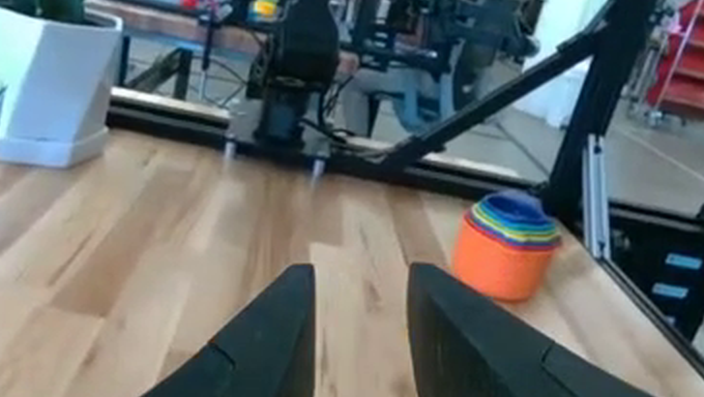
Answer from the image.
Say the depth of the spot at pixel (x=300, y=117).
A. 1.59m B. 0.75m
B. 0.75m
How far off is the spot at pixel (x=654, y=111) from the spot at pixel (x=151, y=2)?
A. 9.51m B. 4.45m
B. 4.45m
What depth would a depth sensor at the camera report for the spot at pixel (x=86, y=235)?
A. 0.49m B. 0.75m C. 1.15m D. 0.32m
A. 0.49m
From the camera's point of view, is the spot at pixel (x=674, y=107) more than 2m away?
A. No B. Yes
B. Yes
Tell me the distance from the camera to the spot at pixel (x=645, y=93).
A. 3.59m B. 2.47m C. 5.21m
C. 5.21m
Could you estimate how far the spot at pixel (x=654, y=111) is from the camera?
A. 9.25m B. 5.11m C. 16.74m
B. 5.11m
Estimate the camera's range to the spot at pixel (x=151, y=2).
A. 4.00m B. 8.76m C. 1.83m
C. 1.83m
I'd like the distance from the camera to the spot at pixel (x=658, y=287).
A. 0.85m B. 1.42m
A. 0.85m
